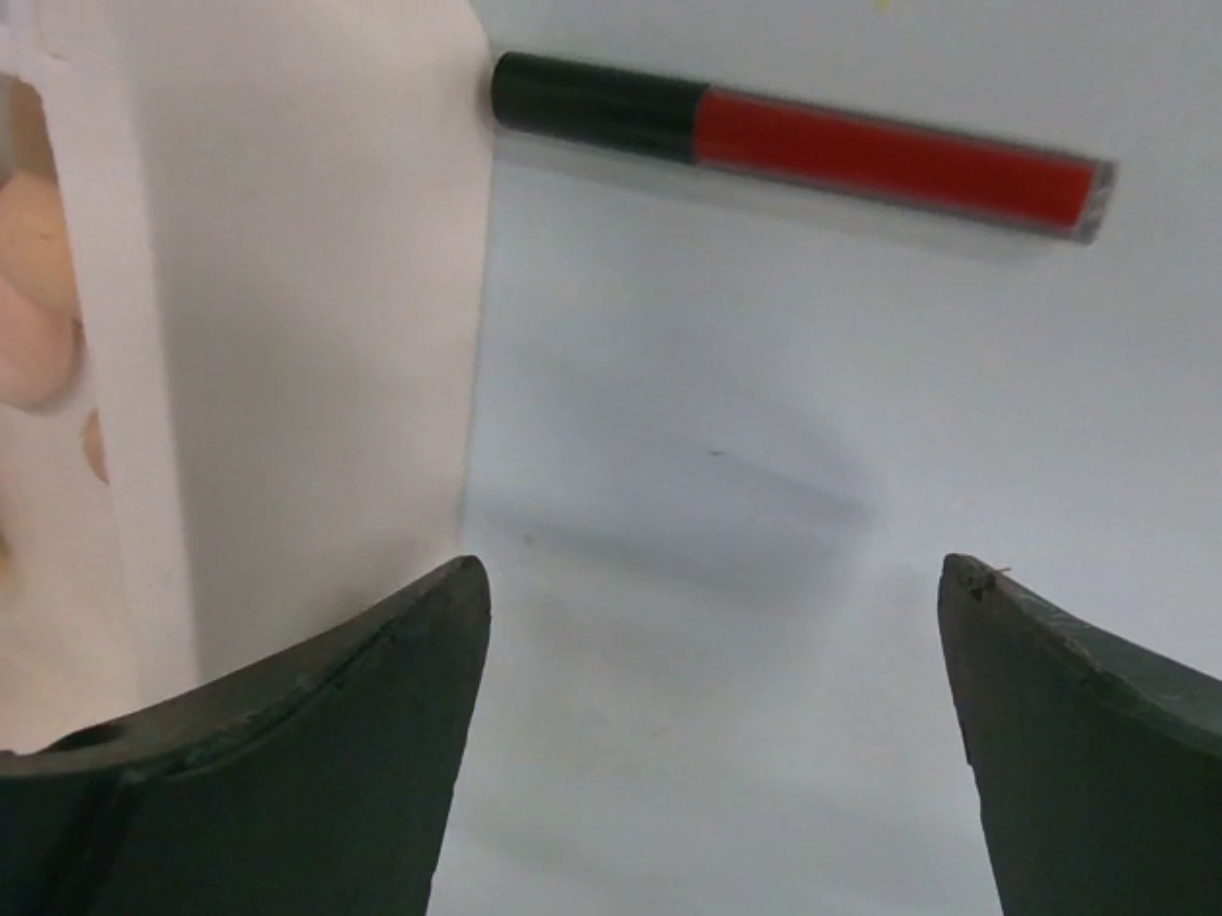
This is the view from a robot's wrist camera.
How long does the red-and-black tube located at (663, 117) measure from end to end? 10.5 centimetres
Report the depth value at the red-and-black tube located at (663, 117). 14.0 centimetres
